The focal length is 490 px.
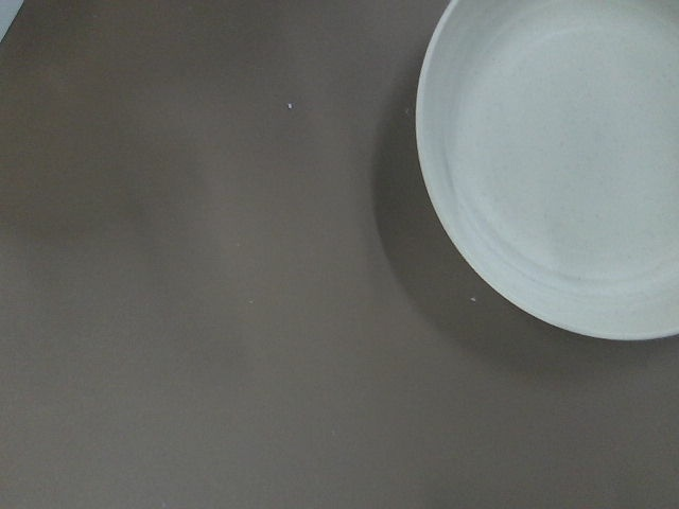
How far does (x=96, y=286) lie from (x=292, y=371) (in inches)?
4.13

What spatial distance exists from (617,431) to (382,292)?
14.0cm

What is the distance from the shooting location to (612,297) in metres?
0.251

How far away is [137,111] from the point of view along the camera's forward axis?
0.246 metres

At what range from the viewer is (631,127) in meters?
0.255

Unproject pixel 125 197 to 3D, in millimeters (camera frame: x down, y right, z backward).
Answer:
(-30, -106, -244)

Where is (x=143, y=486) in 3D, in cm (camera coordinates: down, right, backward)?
(11.1, -9.5, -24.0)

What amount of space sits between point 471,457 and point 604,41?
0.738 ft

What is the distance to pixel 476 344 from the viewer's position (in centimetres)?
25.0

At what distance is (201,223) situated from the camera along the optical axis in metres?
0.245

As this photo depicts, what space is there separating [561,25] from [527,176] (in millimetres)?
81

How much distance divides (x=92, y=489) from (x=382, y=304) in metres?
0.167

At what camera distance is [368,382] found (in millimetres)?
247

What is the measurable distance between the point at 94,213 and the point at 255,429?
0.435ft

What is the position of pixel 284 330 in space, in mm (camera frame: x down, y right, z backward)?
(36, -27, -246)

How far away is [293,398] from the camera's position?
0.245 metres

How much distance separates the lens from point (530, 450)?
24.9cm

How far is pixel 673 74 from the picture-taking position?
0.257m
